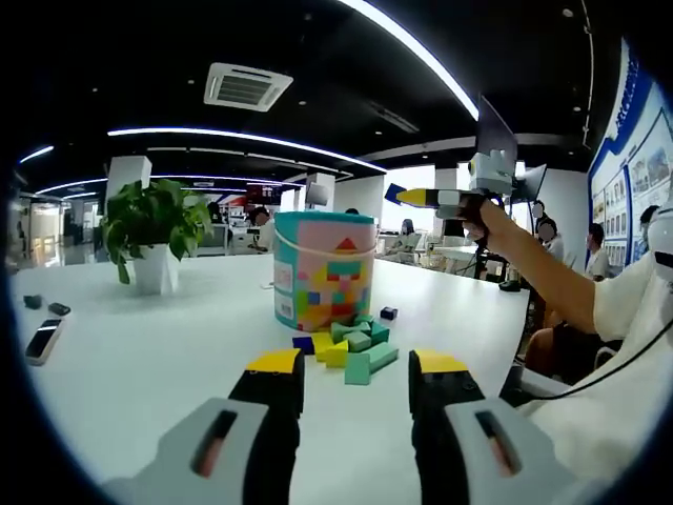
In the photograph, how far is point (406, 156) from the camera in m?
4.938

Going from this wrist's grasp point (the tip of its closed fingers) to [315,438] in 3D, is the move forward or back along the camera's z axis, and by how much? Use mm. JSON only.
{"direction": "forward", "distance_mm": 24}

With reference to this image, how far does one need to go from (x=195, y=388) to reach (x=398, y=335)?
0.329m

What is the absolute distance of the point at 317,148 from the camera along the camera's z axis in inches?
168.25

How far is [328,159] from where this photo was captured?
5.531m

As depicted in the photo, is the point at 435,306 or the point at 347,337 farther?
the point at 435,306

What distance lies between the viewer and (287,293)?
1.196 ft

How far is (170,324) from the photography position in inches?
11.51

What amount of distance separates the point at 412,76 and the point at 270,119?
2.497 metres

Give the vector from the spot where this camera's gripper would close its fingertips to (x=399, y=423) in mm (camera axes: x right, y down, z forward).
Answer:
(50, 117, 47)

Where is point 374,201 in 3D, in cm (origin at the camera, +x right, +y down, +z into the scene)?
(64.6, -146.9, 589.3)

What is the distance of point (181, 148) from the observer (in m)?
3.552

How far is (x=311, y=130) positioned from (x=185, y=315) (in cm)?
436.8

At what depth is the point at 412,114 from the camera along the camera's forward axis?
301.4cm

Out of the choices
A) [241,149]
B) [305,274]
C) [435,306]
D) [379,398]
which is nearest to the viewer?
[379,398]

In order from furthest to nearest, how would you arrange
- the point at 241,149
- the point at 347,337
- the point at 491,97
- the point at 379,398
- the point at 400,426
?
the point at 241,149
the point at 491,97
the point at 347,337
the point at 379,398
the point at 400,426

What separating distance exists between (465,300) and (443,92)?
3047 millimetres

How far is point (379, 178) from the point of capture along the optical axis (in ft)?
19.043

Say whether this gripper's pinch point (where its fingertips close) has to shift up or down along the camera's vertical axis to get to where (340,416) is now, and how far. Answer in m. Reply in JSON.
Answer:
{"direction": "down", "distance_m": 0.112}

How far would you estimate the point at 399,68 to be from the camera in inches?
74.88

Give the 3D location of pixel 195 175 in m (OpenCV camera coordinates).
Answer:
(-4.596, -2.367, 5.030)

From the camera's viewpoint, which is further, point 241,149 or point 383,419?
point 241,149

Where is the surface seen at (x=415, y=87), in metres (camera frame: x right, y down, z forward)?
(0.870, -2.251, 2.259)

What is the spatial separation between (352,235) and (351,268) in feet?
0.178

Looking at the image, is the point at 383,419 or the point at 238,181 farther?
the point at 238,181

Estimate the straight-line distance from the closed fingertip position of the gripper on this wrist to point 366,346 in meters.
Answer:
0.187

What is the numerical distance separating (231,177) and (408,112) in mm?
5244
